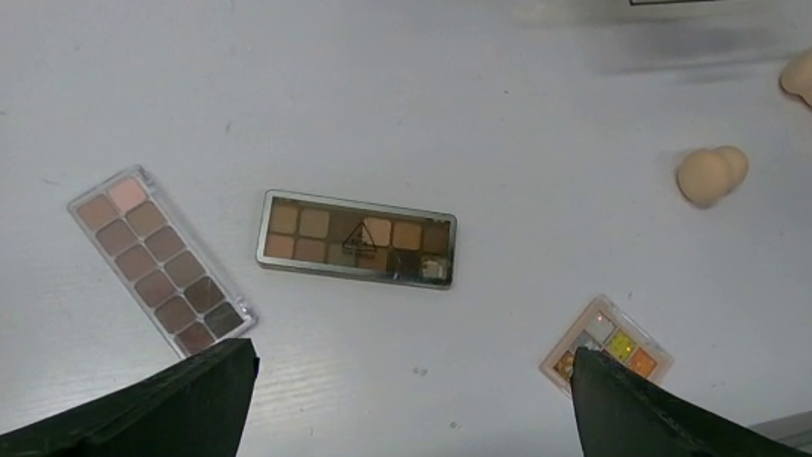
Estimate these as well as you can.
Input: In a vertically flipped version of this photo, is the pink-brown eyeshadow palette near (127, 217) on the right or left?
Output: Left
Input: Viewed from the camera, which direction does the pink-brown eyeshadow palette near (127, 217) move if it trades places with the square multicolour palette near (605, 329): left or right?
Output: Right
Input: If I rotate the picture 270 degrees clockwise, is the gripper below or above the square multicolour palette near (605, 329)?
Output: Below
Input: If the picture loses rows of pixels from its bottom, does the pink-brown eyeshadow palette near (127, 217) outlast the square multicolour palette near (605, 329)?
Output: Yes
